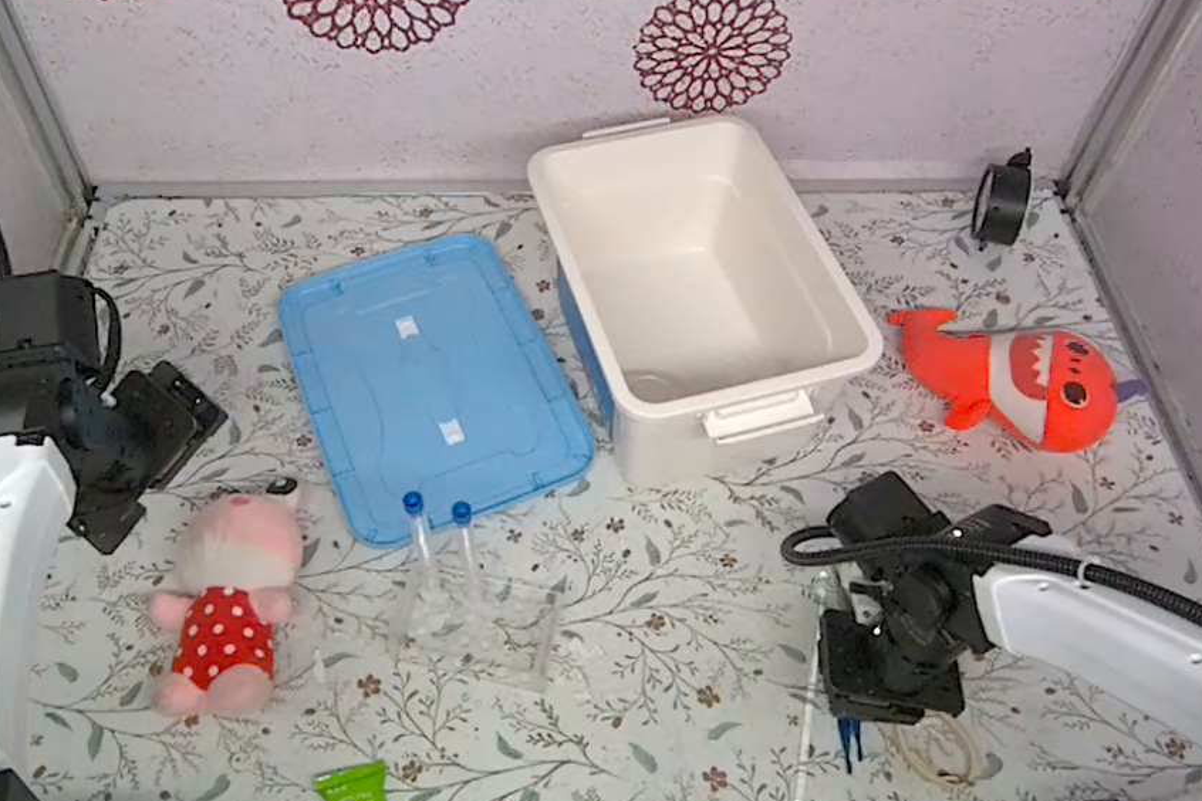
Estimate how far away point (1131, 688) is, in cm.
54.0
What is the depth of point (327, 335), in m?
1.098
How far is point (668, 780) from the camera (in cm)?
83.0
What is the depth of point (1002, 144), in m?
1.253
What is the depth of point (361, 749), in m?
0.841
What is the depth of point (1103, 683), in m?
0.556
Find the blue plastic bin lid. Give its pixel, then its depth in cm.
(428, 392), 103.5 cm
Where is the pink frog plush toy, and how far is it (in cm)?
(230, 602), 85.7 cm
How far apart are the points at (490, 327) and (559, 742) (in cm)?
42.2
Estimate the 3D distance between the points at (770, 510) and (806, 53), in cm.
50.3
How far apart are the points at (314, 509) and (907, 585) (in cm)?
53.4
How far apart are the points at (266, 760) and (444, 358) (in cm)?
40.6
